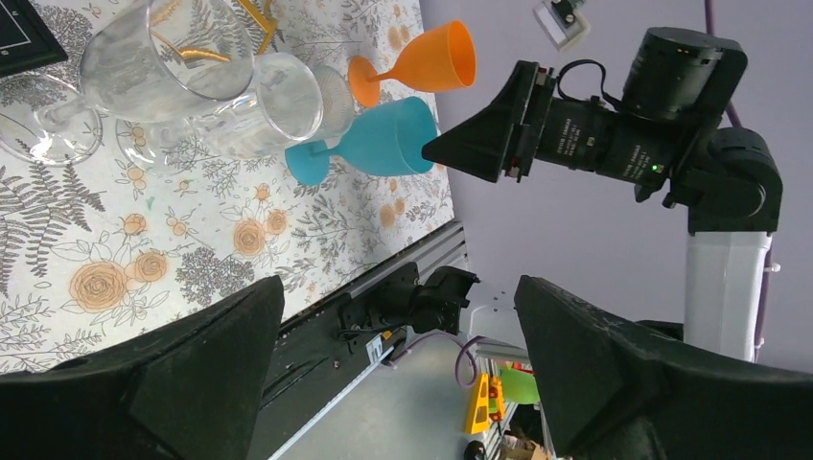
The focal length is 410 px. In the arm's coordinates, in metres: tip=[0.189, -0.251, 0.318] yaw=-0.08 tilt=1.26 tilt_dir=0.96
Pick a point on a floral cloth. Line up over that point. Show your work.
Floral cloth: pixel (130, 244)
Going straight down, the gripper lands at: (68, 278)
Offset right in the picture ≈ 0.042 m
Offset up in the picture ≈ 0.028 m
Picture right, in the arm's axes = (cos(yaw), sin(yaw)) = (cos(-0.08), sin(-0.08)) = (0.997, -0.080)
Picture up, in the arm's axes = (-sin(yaw), cos(yaw)) = (0.080, 0.997)
Move = offset right · picture right + offset up · picture up = 0.042 · (0.997, -0.080) + 0.028 · (0.080, 0.997) = (0.044, 0.025) m
Target = tip + move = (0.189, -0.251) + (0.044, 0.025) = (0.233, -0.226) m
Length of the move = √(0.044² + 0.025²) = 0.051 m
Lined up already (within 0.02 m)? 0.051 ≥ 0.02, so no
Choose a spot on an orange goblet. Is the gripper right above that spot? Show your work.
Orange goblet: pixel (435, 64)
Going straight down, the gripper lands at: (68, 278)
Offset right in the picture ≈ 0.315 m
Offset up in the picture ≈ 0.268 m
Picture right, in the arm's axes = (cos(yaw), sin(yaw)) = (cos(-0.08), sin(-0.08)) = (0.997, -0.080)
Picture up, in the arm's axes = (-sin(yaw), cos(yaw)) = (0.080, 0.997)
Move = offset right · picture right + offset up · picture up = 0.315 · (0.997, -0.080) + 0.268 · (0.080, 0.997) = (0.335, 0.242) m
Target = tip + move = (0.189, -0.251) + (0.335, 0.242) = (0.524, -0.009) m
Length of the move = √(0.335² + 0.242²) = 0.413 m
Lined up (within 0.02 m)? 0.413 ≥ 0.02, so no
